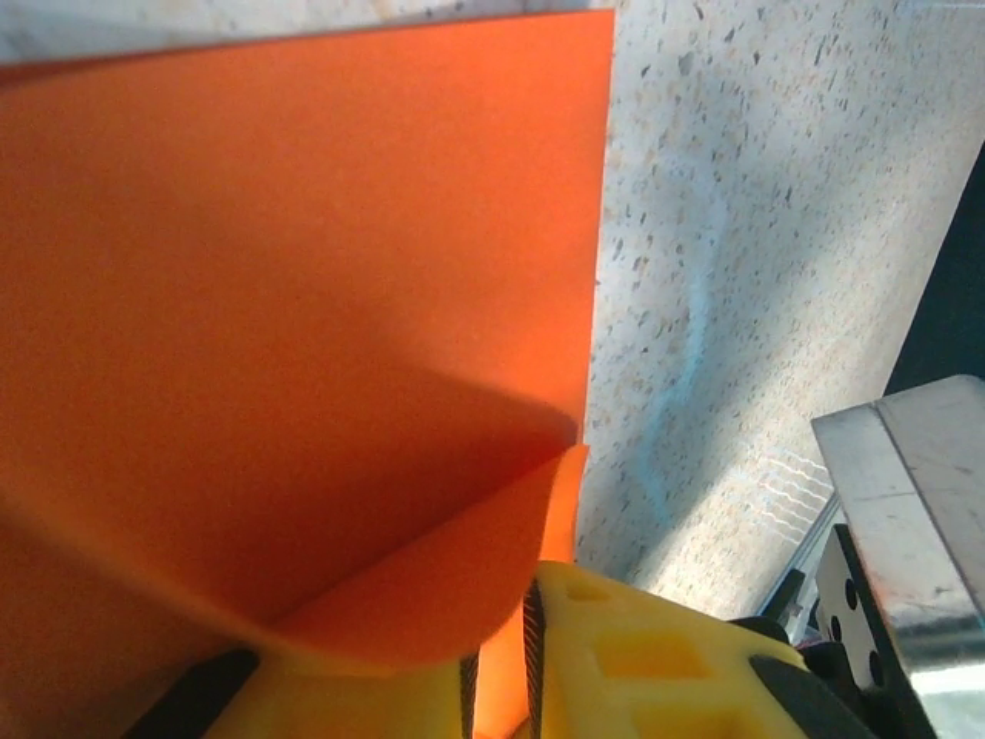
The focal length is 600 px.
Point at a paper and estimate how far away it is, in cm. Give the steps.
Pixel: (291, 291)
Opposite edges: (306, 40), (306, 653)
Span in pixels = 653 - 40 = 613 px
Real span ~ 6.0 cm
Distance = focal length * real span / span in pixels = 600 * 6.0 / 613 = 5.9 cm
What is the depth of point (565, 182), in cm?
8.0
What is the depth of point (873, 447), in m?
0.085
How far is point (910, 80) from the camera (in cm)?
20.1
